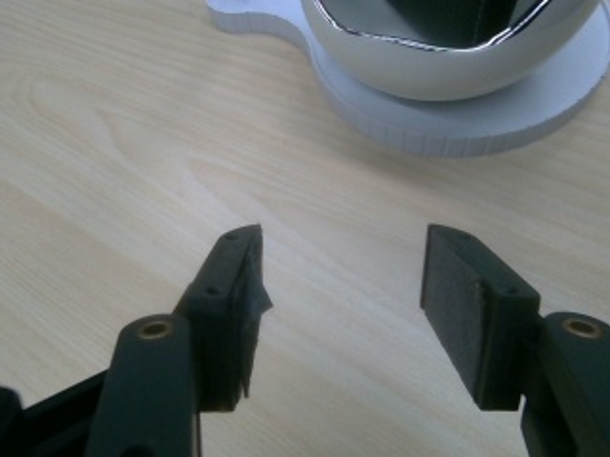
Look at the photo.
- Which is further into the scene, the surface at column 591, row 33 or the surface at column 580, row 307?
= surface at column 591, row 33
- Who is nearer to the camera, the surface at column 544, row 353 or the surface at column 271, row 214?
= surface at column 544, row 353
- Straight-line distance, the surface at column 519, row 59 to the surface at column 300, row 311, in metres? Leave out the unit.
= 0.142
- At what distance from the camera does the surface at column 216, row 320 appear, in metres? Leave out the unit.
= 0.072
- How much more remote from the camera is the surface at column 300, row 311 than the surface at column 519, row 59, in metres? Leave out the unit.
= 0.031
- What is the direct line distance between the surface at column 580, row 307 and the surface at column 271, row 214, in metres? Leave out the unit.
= 0.149
